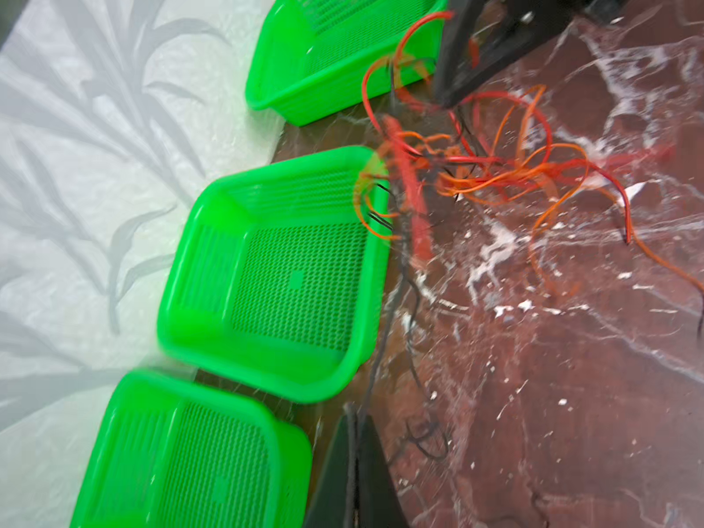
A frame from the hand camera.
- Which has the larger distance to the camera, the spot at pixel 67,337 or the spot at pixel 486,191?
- The spot at pixel 67,337
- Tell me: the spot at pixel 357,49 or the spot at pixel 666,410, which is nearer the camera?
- The spot at pixel 666,410
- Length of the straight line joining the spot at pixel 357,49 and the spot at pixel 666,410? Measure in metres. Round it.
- 0.62 m
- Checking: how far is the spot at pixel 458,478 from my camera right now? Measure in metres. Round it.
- 0.28 m
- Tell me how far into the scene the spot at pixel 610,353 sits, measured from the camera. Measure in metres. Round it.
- 0.25 m
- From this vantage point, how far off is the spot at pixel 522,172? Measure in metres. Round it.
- 0.33 m
